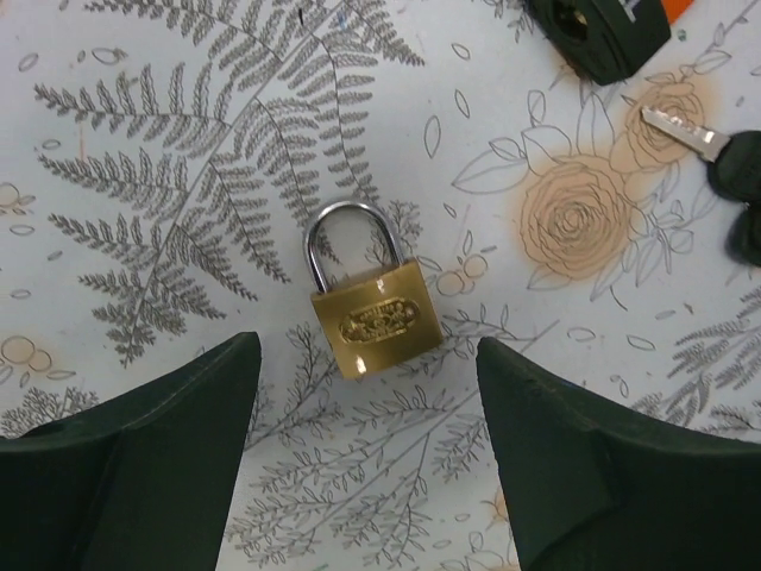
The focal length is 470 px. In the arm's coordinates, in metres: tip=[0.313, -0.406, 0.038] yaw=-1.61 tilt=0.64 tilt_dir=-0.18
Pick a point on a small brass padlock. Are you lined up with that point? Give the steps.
Small brass padlock: pixel (378, 321)
Spot straight below the gripper: (365, 341)
Gap right in the image ~ 0.005 m
Gap up in the image ~ 0.006 m
Image right, in the arm's axes = (cos(yaw), sin(yaw)) = (cos(-1.61), sin(-1.61)) = (-0.039, -0.999)
Image up, in the arm's axes = (-sin(yaw), cos(yaw)) = (0.999, -0.039)
Move = gap right * image right + gap up * image up = 0.005 * (-0.039, -0.999) + 0.006 * (0.999, -0.039) = (0.006, -0.005) m
Goal = tip + move = (0.313, -0.406) + (0.006, -0.005) = (0.319, -0.411) m
Length of the move = sqrt(0.006**2 + (-0.005)**2) = 0.008 m
Lined up (within 0.02 m)? 0.008 < 0.02, so yes
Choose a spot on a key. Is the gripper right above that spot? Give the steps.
Key: pixel (733, 157)
Spot straight below the gripper: (365, 341)
Gap right in the image ~ 0.122 m
Gap up in the image ~ 0.060 m
Image right, in the arm's axes = (cos(yaw), sin(yaw)) = (cos(-1.61), sin(-1.61)) = (-0.039, -0.999)
Image up, in the arm's axes = (-sin(yaw), cos(yaw)) = (0.999, -0.039)
Move = gap right * image right + gap up * image up = 0.122 * (-0.039, -0.999) + 0.060 * (0.999, -0.039) = (0.055, -0.124) m
Goal = tip + move = (0.313, -0.406) + (0.055, -0.124) = (0.368, -0.530) m
Length of the move = sqrt(0.055**2 + (-0.124)**2) = 0.136 m
Lined up (within 0.02 m)? 0.136 >= 0.02, so no
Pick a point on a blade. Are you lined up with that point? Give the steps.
Blade: pixel (702, 139)
Spot straight below the gripper: (365, 341)
Gap right in the image ~ 0.113 m
Gap up in the image ~ 0.065 m
Image right, in the arm's axes = (cos(yaw), sin(yaw)) = (cos(-1.61), sin(-1.61)) = (-0.039, -0.999)
Image up, in the arm's axes = (-sin(yaw), cos(yaw)) = (0.999, -0.039)
Move = gap right * image right + gap up * image up = 0.113 * (-0.039, -0.999) + 0.065 * (0.999, -0.039) = (0.061, -0.115) m
Goal = tip + move = (0.313, -0.406) + (0.061, -0.115) = (0.374, -0.521) m
Length of the move = sqrt(0.061**2 + (-0.115)**2) = 0.130 m
Lined up (within 0.02 m)? 0.130 >= 0.02, so no
